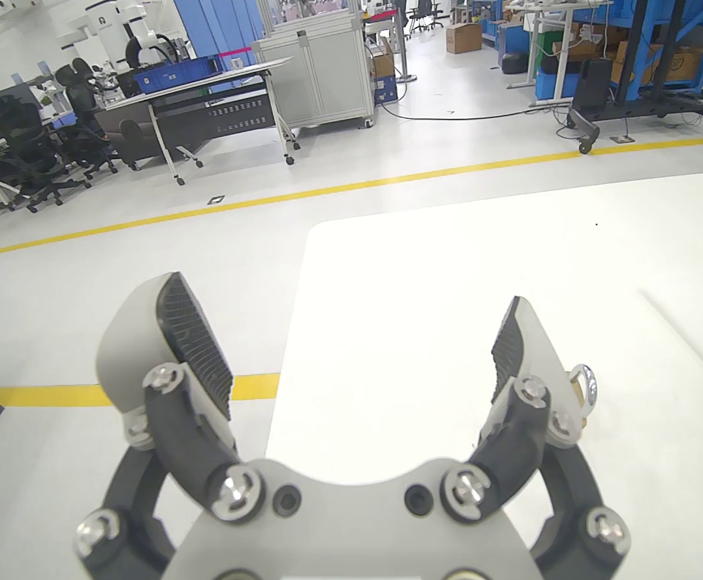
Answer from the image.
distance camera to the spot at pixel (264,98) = 2.43 m.
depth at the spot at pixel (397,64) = 4.39 m.
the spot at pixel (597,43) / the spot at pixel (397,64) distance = 2.86 m.
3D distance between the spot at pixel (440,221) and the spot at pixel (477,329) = 0.20 m.
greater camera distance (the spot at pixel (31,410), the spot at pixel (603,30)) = The spot at pixel (603,30).
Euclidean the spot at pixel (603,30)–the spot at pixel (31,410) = 4.33 m.
